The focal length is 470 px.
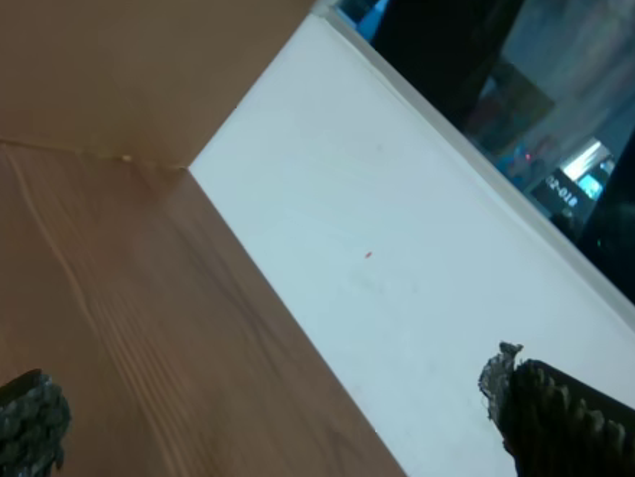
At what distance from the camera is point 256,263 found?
2.616 ft

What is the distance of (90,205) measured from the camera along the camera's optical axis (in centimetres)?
59.8

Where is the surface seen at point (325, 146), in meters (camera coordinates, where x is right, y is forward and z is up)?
(0.011, 0.734, 0.143)

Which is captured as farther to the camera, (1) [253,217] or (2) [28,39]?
(1) [253,217]

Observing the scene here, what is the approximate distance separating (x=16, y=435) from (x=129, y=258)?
54.1 centimetres

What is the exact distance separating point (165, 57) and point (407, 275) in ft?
1.484

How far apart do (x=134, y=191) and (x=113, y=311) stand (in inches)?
9.62

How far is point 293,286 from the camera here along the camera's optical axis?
0.767 m

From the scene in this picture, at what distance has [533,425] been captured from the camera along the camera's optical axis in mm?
88

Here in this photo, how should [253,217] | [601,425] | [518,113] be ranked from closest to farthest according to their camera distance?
[601,425] < [518,113] < [253,217]

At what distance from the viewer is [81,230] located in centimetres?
55.8

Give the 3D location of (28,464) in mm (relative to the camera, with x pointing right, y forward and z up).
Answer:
(-52, 81, -41)

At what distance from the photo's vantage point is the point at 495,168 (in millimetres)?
661

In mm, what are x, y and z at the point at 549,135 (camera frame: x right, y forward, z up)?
(303, 632, 136)

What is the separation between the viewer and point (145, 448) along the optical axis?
426 mm

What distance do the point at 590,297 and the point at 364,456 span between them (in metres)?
0.355

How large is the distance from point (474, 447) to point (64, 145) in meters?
0.697

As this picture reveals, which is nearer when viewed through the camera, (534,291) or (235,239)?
(534,291)

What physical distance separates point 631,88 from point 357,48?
14.28 inches

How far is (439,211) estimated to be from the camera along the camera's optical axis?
66.2 centimetres

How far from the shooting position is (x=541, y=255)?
61.0 cm

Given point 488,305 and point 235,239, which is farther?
point 235,239

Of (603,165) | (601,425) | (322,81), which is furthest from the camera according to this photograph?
(322,81)
